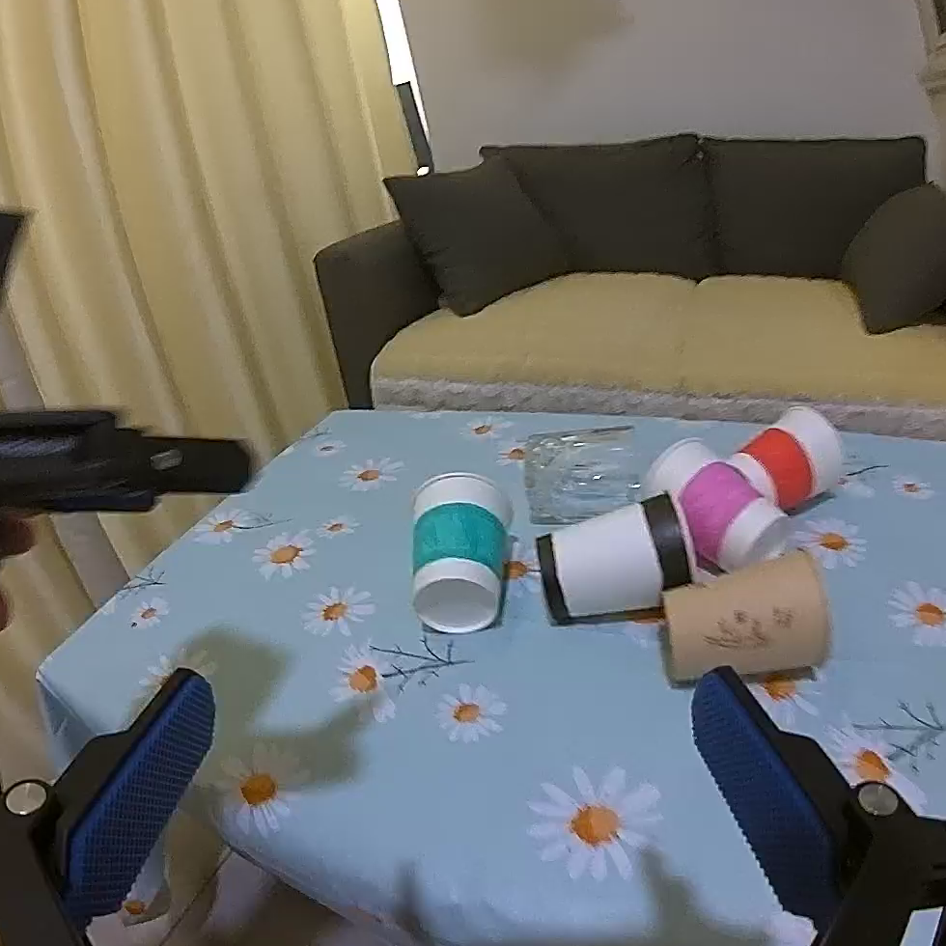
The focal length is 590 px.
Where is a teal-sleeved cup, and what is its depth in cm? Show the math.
Location: (458, 552)
Endpoints: (461, 473), (461, 633)
Apparent size = 633 - 473 = 160 px
Real size ≈ 11.0 cm
Distance from the camera = focal length * real size / apparent size = 590 * 11.0 / 160 = 40.6 cm
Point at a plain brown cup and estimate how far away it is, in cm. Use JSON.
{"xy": [745, 615], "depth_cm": 27.9}
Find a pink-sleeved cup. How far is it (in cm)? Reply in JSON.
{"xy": [722, 505], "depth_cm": 35.9}
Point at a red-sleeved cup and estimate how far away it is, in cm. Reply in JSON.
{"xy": [790, 459], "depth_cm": 38.9}
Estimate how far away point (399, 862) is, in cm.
25.6
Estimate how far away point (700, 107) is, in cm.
110.7
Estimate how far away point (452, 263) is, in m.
1.12
